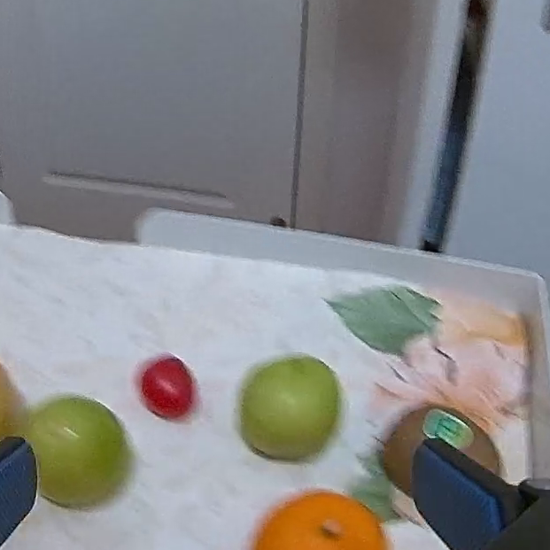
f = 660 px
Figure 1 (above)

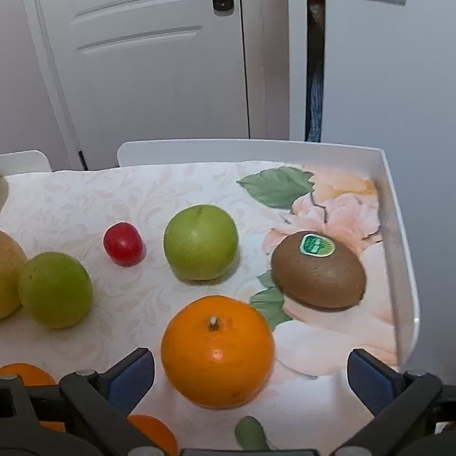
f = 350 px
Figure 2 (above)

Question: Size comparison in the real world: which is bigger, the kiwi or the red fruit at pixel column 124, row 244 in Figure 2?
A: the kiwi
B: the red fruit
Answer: A

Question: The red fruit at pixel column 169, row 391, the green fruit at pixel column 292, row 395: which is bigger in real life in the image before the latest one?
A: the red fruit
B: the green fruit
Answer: B

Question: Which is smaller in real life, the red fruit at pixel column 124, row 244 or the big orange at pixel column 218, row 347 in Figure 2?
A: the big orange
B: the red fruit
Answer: B

